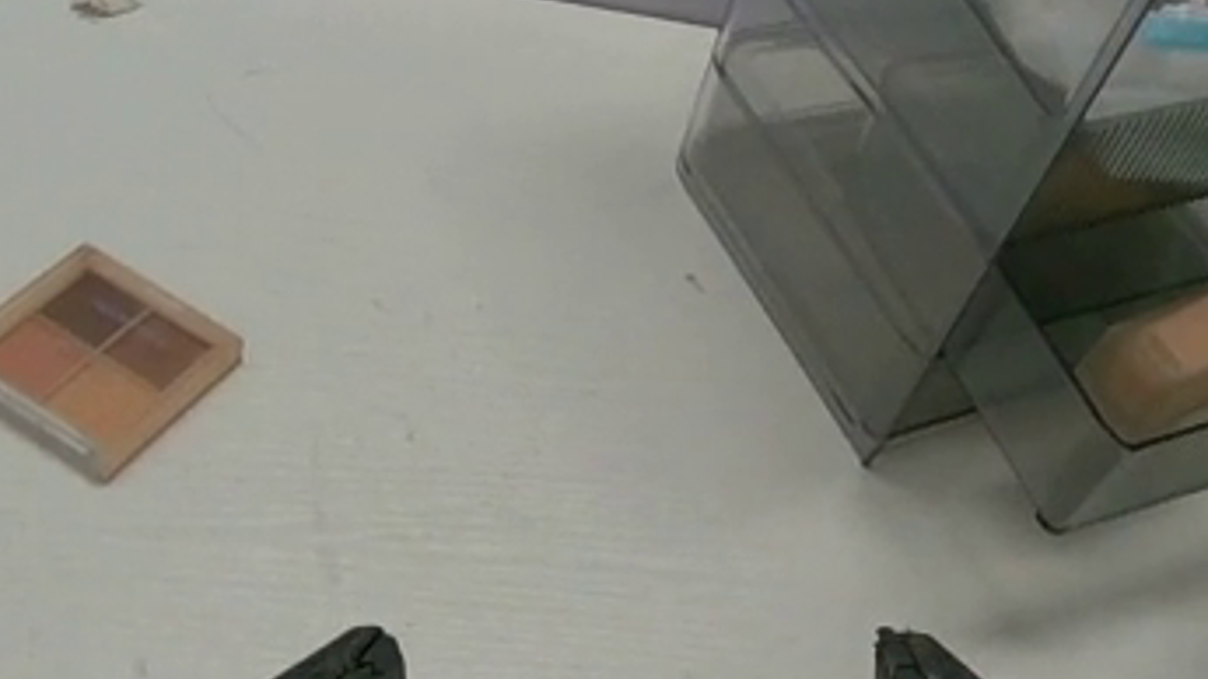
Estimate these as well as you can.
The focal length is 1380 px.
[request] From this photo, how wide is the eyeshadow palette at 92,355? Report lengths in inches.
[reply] 2.7 in.
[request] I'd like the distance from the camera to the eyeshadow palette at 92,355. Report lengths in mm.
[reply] 450 mm.
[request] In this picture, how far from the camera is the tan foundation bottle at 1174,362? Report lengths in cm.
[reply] 46.0 cm.
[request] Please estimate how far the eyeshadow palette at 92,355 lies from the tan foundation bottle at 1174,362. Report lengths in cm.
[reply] 35.9 cm.
